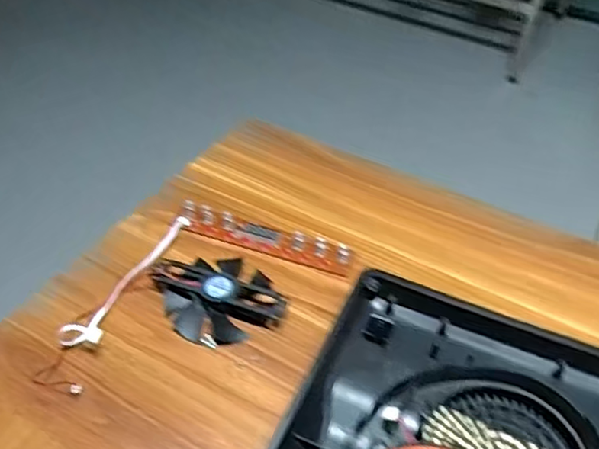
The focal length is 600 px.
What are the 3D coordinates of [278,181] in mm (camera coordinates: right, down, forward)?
(-26, -52, 721)

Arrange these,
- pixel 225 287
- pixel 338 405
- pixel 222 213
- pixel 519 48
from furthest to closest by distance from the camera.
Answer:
pixel 519 48, pixel 222 213, pixel 225 287, pixel 338 405

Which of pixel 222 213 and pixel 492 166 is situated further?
pixel 492 166

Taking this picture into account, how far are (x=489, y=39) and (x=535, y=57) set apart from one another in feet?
0.661

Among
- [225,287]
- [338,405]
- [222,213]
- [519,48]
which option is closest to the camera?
[338,405]

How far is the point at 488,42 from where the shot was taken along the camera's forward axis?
8.073ft

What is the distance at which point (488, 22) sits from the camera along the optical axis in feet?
8.092

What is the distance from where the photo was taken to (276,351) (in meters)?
0.560

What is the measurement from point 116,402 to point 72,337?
80 mm

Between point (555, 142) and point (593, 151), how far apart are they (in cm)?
14.5

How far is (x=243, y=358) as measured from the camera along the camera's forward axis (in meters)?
0.554

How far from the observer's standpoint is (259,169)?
0.725 metres

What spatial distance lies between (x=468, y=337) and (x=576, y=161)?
212.0cm

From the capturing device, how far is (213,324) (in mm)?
566

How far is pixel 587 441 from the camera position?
45.9 cm

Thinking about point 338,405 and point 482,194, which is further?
point 482,194

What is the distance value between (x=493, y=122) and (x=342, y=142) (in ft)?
2.080

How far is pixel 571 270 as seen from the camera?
2.134 feet

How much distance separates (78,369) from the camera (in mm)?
531

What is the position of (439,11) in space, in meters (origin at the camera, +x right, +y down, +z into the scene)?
(0.612, -0.928, 2.627)

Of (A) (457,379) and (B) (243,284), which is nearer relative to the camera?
(A) (457,379)

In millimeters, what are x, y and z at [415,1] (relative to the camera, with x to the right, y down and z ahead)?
(519, -1000, 2694)

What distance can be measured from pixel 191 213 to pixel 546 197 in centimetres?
212.3
